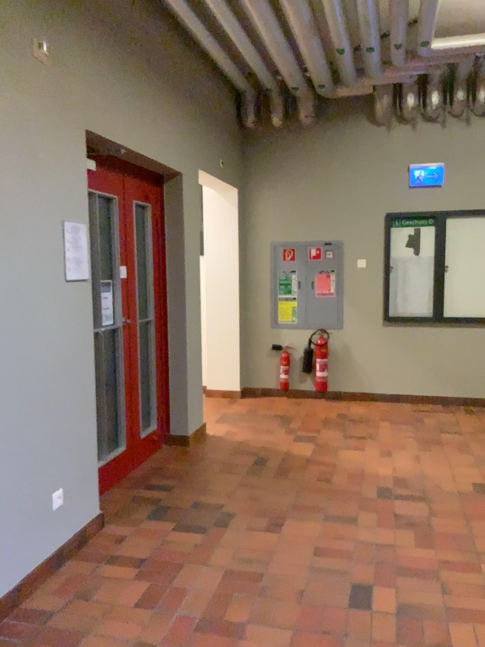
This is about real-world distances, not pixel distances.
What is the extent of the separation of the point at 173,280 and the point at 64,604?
8.51ft

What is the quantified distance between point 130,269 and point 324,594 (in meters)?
2.55

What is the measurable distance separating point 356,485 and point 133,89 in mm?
2920

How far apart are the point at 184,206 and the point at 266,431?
2043 millimetres

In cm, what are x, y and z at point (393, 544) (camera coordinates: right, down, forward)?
(78, 114, 295)

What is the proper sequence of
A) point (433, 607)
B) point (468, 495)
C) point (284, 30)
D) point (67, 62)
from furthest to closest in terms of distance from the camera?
point (284, 30), point (468, 495), point (67, 62), point (433, 607)

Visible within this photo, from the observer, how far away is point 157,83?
12.9 feet

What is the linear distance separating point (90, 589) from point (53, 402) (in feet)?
2.84

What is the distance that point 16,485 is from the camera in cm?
248

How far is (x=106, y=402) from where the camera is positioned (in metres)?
3.86

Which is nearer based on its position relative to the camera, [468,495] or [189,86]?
[468,495]

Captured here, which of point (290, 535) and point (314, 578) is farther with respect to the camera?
point (290, 535)

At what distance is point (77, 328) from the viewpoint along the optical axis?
3000 millimetres

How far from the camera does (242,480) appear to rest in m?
3.87

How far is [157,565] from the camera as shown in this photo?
109 inches

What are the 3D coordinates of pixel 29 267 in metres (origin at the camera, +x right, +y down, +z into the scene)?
(-0.95, -0.25, 2.55)

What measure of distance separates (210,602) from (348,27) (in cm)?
392

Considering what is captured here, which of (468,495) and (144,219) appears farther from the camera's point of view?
(144,219)

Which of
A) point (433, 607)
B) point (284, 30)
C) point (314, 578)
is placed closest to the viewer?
point (433, 607)

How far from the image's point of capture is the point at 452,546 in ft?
9.57

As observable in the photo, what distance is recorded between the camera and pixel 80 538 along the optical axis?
2999 millimetres

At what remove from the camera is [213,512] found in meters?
3.37

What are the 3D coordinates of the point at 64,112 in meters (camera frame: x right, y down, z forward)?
(-0.88, -1.04, 2.81)
